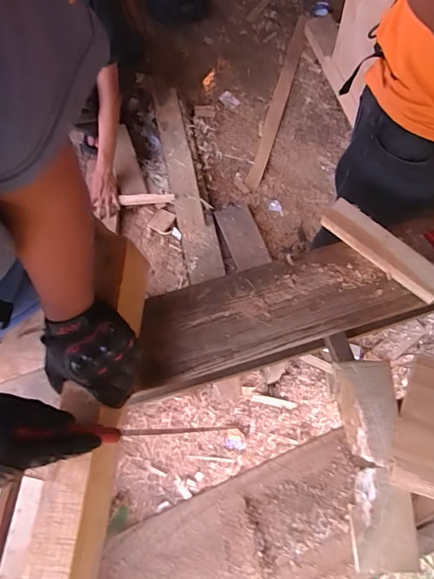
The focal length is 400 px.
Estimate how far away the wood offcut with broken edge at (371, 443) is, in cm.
60.4
